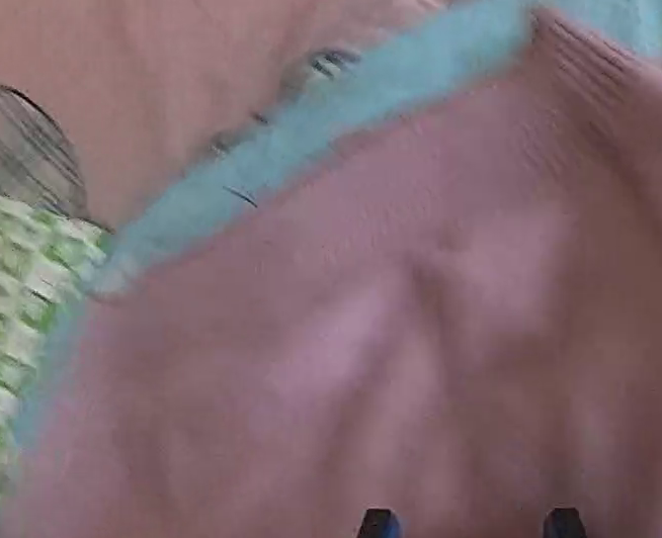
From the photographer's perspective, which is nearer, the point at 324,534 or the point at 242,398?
the point at 324,534

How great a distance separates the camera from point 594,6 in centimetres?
26.6

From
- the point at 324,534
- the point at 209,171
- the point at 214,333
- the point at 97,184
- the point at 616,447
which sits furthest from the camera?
the point at 97,184

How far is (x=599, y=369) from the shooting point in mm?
129

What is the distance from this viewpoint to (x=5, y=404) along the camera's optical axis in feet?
1.930

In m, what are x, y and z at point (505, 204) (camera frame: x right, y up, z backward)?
(0.059, 0.023, -0.209)

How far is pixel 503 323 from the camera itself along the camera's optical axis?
6.44 inches

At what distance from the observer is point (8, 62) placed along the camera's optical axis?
50.3 centimetres

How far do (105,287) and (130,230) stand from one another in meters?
0.069

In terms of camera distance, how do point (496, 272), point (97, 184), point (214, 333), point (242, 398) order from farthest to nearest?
point (97, 184) → point (214, 333) → point (242, 398) → point (496, 272)

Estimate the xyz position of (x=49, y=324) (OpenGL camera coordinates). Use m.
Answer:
(-0.301, -0.046, -0.614)

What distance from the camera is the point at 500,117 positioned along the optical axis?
237 millimetres

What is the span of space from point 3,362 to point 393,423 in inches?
22.48

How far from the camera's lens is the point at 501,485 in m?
0.131

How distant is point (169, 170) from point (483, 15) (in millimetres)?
316

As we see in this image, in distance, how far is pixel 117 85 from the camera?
0.488 metres

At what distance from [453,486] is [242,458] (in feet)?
0.310

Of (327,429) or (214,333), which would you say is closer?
(327,429)

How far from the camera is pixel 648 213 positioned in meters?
0.145

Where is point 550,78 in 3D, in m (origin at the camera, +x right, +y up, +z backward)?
(0.080, 0.076, -0.222)

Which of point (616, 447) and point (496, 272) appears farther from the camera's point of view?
point (496, 272)

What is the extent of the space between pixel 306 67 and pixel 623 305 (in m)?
0.355
